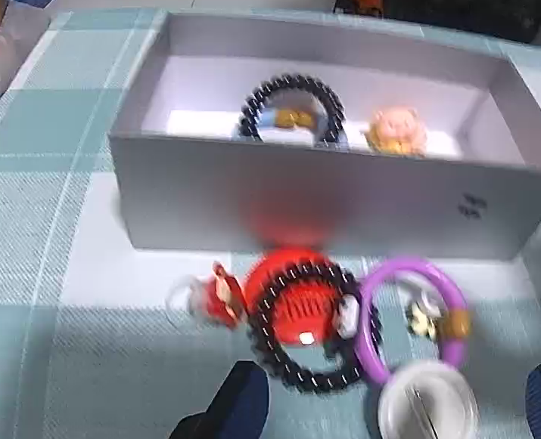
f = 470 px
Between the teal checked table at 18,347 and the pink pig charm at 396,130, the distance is twenty-one centimetres.
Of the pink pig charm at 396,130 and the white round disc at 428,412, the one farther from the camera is the pink pig charm.
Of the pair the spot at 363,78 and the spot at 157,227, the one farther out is the spot at 363,78.
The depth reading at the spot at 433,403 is fifteen centimetres.
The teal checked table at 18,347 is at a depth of sixteen centimetres.
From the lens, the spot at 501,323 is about eighteen centimetres away.
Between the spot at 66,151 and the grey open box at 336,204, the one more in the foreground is the grey open box at 336,204.
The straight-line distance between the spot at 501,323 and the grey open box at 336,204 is nine centimetres.
